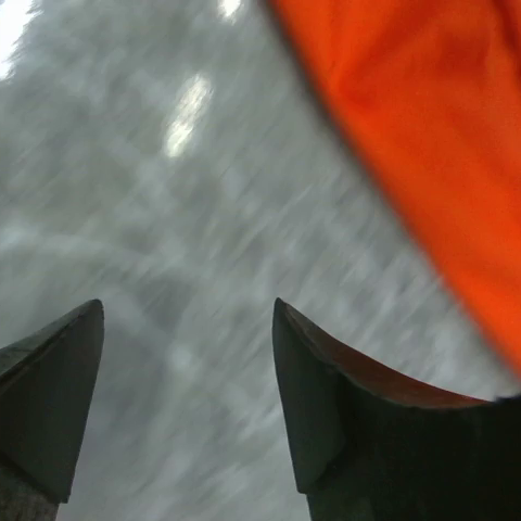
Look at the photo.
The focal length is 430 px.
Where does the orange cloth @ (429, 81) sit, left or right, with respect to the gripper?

For the orange cloth, it's right.

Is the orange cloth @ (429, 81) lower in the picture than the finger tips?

No.

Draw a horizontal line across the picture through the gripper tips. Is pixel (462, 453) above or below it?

Pixel (462, 453) appears below the gripper tips in the picture.

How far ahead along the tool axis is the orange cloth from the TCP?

Roughly 5.1 inches ahead of the tips.

